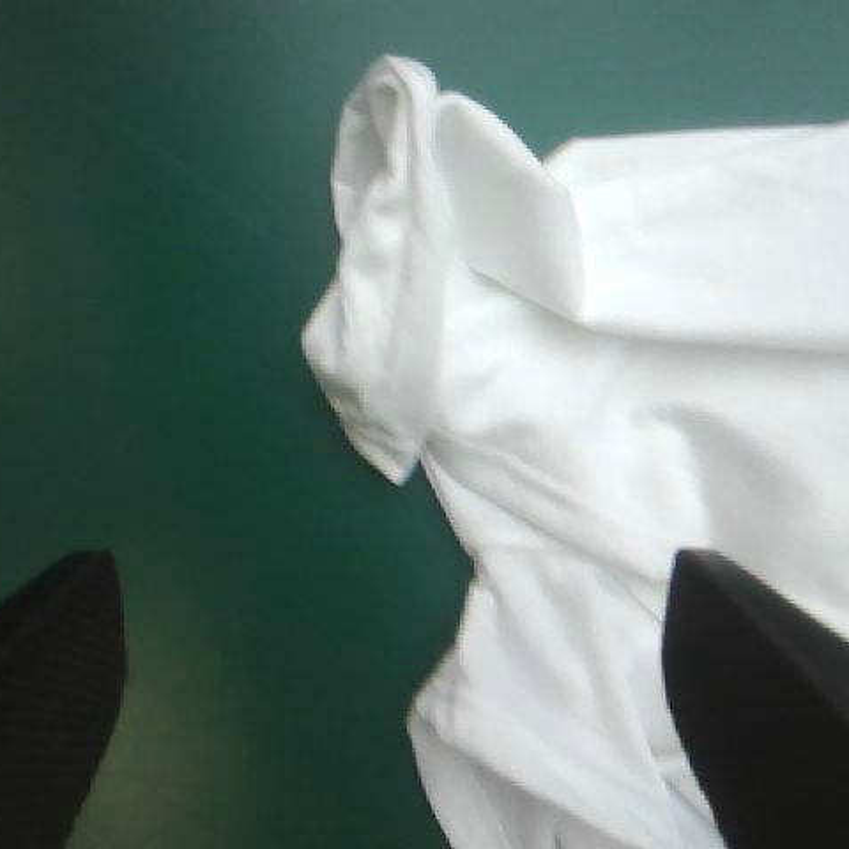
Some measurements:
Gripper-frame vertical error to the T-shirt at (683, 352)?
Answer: Down 3.3 centimeters.
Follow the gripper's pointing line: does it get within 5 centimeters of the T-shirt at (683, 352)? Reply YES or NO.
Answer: NO.
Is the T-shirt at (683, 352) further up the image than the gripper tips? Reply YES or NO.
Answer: YES.
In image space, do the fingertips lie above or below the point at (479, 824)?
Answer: Above.
